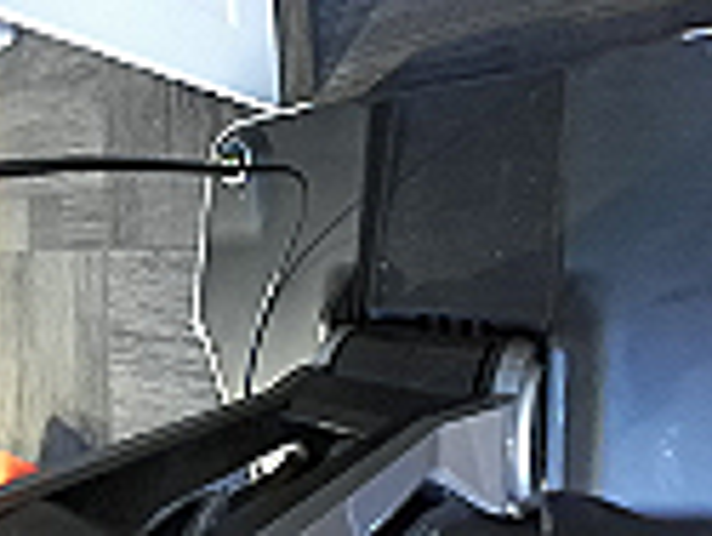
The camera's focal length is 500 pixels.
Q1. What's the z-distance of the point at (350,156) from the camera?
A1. 54.8 centimetres from the camera.

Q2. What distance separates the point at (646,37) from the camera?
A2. I'd say 65.2 centimetres.

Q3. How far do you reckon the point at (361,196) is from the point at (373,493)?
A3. About 35.5 centimetres apart.

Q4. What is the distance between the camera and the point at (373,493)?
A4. Looks like 23.2 centimetres.

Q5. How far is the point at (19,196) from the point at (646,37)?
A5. Straight line: 145.7 centimetres.

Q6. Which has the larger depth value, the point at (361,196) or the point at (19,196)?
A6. The point at (19,196), I'd say.

